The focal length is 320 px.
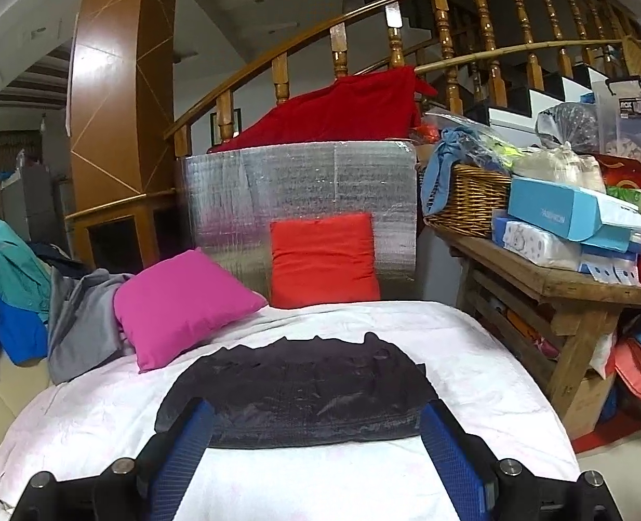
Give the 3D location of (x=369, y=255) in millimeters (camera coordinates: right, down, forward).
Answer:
(190, -20, 1232)

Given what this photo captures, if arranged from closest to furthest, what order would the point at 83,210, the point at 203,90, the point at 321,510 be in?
the point at 321,510 < the point at 83,210 < the point at 203,90

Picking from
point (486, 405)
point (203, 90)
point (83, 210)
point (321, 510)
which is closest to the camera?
point (321, 510)

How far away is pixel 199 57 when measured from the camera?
349.1 cm

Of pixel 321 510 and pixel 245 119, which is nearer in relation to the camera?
pixel 321 510

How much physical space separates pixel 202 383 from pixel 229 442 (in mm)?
163

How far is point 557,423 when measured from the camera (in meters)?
0.453

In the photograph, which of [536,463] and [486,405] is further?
[486,405]

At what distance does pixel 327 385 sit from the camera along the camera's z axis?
55.3 centimetres

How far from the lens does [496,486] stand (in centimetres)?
6.0

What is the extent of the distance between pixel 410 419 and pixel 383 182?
0.989 metres

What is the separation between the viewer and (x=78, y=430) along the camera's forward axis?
1.569ft

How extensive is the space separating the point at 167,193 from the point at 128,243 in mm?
268

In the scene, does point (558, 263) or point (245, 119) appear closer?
point (558, 263)

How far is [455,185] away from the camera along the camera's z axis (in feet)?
2.916

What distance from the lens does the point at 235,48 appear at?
3481 mm

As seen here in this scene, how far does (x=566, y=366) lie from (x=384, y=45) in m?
4.066

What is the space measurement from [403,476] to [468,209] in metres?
0.759

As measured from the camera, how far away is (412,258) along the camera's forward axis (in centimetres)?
133.3

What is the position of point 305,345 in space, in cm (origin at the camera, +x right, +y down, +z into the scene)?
(-3.8, 21.0, 77.1)

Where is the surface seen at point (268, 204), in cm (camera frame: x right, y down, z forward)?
(-21.5, -23.7, 131.2)

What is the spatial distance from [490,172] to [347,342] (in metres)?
0.628

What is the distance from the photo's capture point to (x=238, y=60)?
381.7 cm
